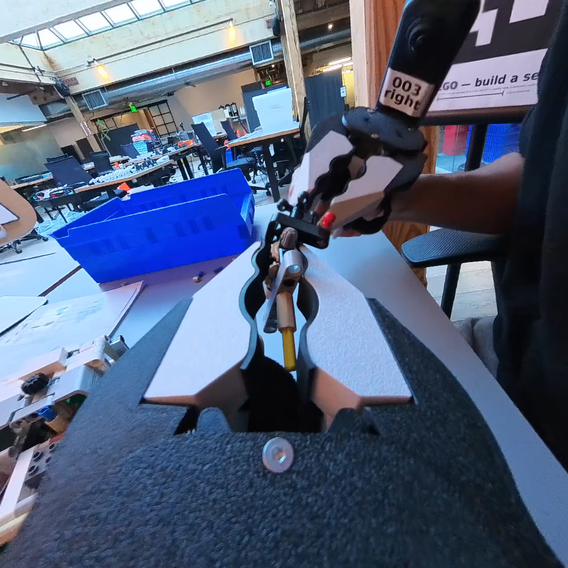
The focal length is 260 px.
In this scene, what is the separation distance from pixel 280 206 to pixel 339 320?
7.5 cm

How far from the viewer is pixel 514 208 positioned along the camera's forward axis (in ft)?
1.03

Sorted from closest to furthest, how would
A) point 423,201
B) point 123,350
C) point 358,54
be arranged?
1. point 123,350
2. point 423,201
3. point 358,54

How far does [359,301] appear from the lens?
95mm

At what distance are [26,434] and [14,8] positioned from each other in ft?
21.00

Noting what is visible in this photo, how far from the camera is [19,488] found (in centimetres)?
14.0

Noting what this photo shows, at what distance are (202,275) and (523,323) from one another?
400 millimetres

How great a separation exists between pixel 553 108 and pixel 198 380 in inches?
13.03

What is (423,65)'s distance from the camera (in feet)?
0.60

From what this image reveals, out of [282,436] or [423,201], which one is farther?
[423,201]

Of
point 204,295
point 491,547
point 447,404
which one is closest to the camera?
point 491,547

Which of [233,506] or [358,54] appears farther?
[358,54]

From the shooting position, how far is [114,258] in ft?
1.38

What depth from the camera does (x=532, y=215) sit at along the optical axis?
0.25 meters

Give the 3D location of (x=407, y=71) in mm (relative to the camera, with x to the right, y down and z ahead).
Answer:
(94, -163, 192)

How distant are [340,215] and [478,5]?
0.468 feet

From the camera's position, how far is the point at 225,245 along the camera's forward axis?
42.2 centimetres

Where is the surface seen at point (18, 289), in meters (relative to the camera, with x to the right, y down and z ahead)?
(-0.516, 0.009, 0.502)

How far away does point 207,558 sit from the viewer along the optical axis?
40mm

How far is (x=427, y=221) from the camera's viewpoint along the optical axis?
340mm

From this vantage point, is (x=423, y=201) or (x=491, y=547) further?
(x=423, y=201)

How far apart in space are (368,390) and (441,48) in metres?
0.23

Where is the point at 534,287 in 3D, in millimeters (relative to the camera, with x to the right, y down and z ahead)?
(255, 2, 266)
